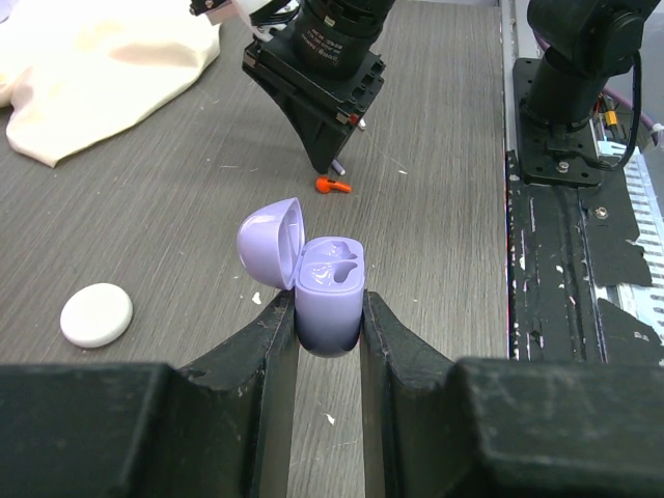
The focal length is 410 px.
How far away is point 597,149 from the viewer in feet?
1.293

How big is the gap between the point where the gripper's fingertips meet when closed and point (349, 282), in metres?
0.036

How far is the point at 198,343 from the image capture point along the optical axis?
297mm

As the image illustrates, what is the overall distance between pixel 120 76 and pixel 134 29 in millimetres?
53

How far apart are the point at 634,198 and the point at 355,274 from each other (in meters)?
0.362

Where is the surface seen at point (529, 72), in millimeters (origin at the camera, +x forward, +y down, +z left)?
(462, -205, -227)

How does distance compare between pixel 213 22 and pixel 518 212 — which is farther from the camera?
pixel 518 212

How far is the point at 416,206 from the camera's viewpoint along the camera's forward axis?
366 mm

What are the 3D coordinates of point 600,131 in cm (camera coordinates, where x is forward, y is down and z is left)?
(41.9, -12.4, -28.0)

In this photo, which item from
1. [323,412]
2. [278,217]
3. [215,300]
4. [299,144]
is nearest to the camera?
[278,217]

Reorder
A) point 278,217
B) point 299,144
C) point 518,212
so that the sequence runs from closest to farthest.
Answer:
point 278,217
point 518,212
point 299,144

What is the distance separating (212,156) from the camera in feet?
1.345

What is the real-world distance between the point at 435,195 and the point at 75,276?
0.318m

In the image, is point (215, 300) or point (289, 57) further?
point (215, 300)

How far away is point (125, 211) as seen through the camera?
1.221 ft

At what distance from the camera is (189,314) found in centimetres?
31.1

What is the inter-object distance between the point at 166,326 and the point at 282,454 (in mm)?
237

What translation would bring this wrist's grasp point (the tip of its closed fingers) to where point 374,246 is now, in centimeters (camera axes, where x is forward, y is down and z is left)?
(19.3, -2.0, -3.7)

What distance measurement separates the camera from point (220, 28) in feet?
1.821

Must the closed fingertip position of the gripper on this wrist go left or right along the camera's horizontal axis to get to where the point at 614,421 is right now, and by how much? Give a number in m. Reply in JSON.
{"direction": "right", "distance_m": 0.025}

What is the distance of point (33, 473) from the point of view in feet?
0.095

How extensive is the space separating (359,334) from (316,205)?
257 mm

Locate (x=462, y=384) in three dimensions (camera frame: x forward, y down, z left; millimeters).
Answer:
(39, 13, -13)

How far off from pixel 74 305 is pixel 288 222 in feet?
0.821

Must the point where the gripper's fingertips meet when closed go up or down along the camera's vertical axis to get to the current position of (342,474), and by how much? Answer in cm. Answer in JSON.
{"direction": "down", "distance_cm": 12.0}

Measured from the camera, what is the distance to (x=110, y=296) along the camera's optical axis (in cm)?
30.3

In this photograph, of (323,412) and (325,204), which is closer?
(323,412)
